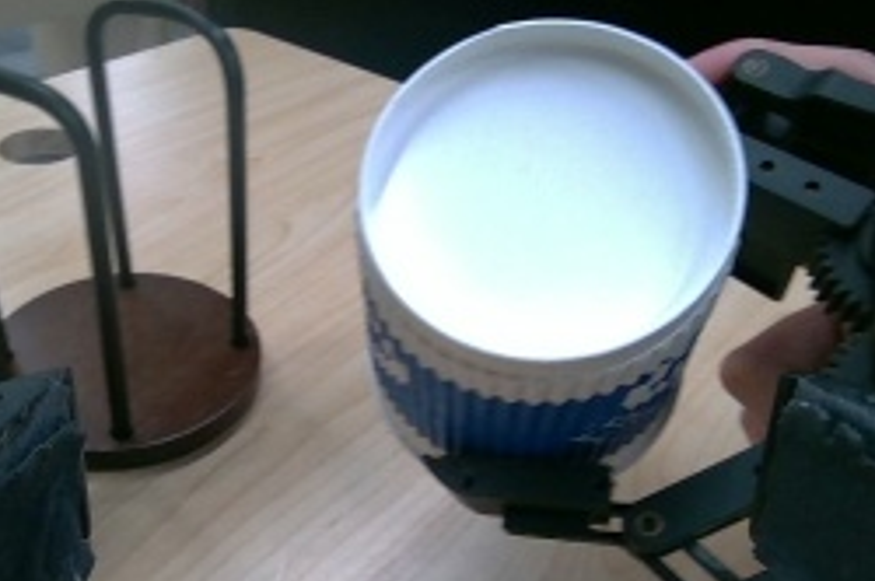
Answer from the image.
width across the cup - 62 millimeters
